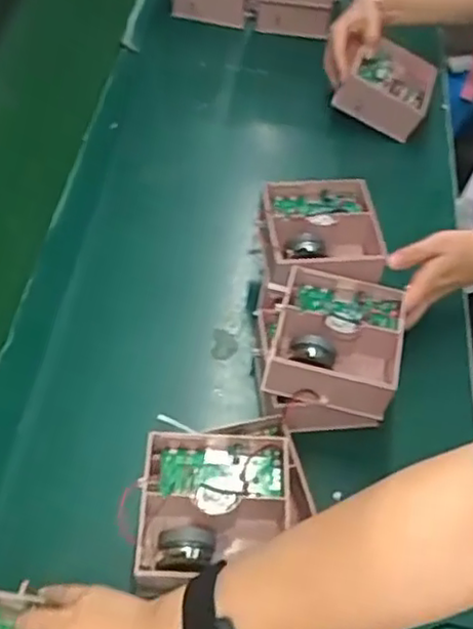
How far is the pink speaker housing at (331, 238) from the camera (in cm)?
64.5
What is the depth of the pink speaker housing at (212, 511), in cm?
48.9
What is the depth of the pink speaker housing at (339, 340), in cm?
57.8
